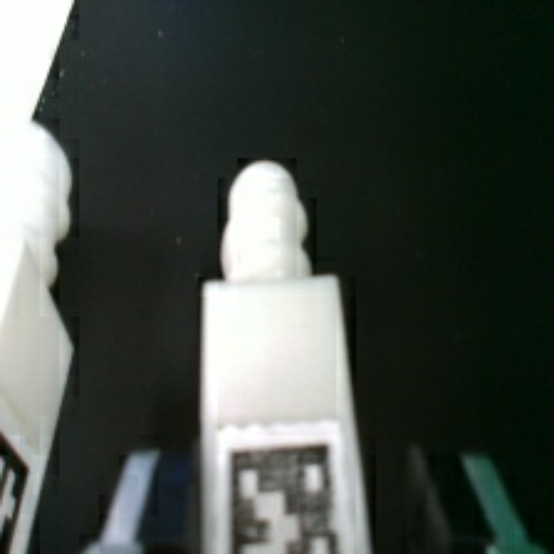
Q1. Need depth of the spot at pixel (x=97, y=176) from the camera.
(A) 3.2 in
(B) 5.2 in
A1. B

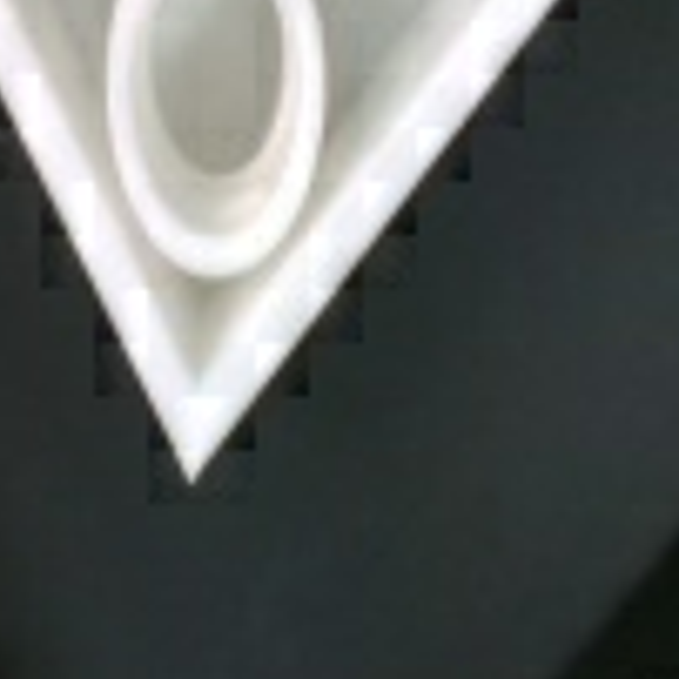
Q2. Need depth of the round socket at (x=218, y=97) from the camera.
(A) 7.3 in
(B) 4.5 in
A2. A

